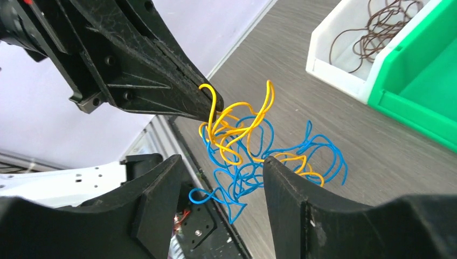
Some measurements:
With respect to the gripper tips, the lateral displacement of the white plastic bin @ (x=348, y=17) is 196 mm right.
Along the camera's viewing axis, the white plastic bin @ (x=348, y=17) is 360 mm out.
